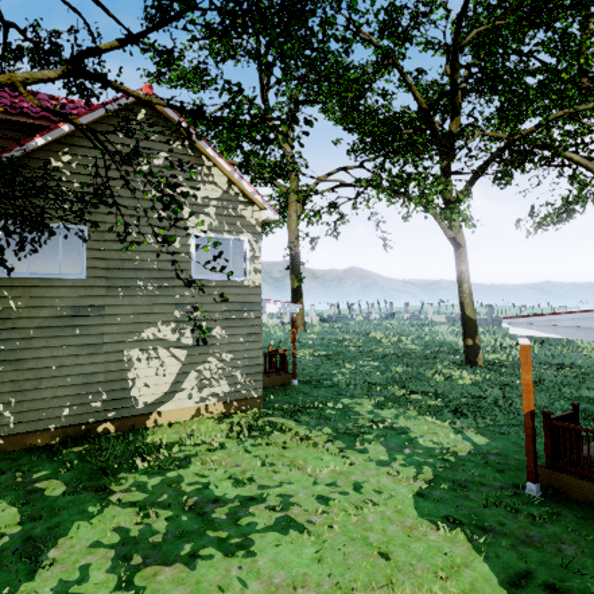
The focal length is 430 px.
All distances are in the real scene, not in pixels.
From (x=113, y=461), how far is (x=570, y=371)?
20.1 m

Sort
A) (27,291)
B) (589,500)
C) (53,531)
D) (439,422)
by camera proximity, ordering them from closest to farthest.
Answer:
(53,531)
(589,500)
(27,291)
(439,422)

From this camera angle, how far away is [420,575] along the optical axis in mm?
6261

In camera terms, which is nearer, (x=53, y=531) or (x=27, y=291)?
(x=53, y=531)

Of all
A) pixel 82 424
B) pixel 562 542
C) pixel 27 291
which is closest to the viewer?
pixel 562 542

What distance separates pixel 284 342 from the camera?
3114 centimetres

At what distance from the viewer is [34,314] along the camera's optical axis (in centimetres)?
1009

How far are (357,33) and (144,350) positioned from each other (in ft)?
52.1

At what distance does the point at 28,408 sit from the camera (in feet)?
33.1

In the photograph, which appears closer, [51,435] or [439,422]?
[51,435]

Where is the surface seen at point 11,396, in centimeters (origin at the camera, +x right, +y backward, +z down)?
(-685, -986, 237)

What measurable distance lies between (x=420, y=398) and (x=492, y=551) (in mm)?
9066

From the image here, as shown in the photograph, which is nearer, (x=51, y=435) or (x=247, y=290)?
(x=51, y=435)

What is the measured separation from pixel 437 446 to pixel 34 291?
10509 millimetres

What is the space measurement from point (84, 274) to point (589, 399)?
1631 centimetres

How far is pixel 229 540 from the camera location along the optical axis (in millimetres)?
6783

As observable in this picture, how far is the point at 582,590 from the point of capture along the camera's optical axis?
6.15 metres

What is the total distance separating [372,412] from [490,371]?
941 cm

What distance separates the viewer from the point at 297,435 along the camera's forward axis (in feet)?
37.2

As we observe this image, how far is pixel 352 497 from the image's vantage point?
329 inches

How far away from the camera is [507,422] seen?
13.3m

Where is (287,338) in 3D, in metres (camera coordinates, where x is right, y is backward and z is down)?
(-0.85, -31.39, 2.87)

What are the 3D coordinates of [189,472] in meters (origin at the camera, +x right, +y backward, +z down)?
(-2.29, -9.14, 3.60)
